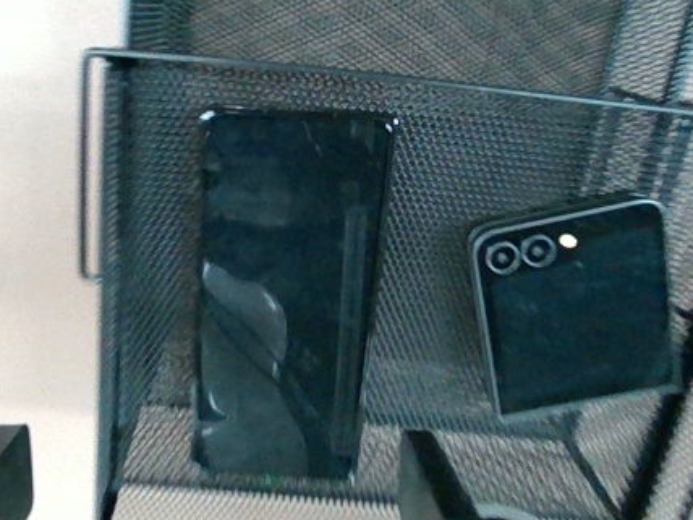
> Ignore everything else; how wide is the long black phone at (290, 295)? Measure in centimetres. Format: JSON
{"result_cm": 6.9}
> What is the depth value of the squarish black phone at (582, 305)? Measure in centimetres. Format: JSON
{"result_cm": 23.9}
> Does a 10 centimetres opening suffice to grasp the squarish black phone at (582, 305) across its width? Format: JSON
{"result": true}
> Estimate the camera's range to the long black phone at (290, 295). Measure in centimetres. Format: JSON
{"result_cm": 25.2}
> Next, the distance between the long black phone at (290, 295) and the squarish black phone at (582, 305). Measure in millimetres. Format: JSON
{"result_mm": 112}
